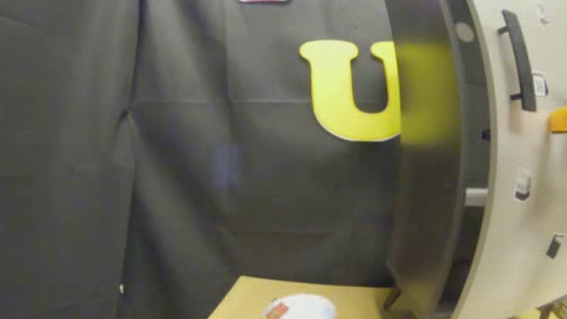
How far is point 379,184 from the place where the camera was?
90.8 cm

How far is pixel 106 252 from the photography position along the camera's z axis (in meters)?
0.796

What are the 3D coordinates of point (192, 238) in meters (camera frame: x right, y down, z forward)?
(-0.253, 0.263, 0.947)

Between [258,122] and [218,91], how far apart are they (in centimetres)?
14.7

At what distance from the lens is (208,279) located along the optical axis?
3.166ft

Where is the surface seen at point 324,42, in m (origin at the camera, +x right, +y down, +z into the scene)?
(0.137, -0.360, 0.916)

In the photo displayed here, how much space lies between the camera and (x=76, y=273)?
0.675m

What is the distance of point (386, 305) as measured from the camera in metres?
0.749

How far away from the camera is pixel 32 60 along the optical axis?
0.549 m

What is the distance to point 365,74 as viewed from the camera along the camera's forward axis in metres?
0.912

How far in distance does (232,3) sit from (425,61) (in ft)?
2.106

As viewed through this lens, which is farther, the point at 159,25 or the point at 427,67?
the point at 159,25

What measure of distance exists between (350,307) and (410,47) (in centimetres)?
65.1

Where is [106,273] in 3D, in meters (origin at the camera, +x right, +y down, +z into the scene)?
(-0.453, 0.359, 0.790)

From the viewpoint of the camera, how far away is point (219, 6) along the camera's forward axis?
0.935 meters

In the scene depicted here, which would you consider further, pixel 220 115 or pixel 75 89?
pixel 220 115

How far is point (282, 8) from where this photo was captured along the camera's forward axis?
93.7 cm

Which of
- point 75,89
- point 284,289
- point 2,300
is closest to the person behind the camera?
point 2,300

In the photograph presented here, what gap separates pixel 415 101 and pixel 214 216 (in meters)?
0.636

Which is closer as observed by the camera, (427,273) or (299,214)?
(427,273)

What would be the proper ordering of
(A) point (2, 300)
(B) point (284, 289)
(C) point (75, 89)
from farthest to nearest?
(B) point (284, 289) → (C) point (75, 89) → (A) point (2, 300)

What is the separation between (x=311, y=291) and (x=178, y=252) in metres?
0.408

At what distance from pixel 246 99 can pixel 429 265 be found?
2.164 feet
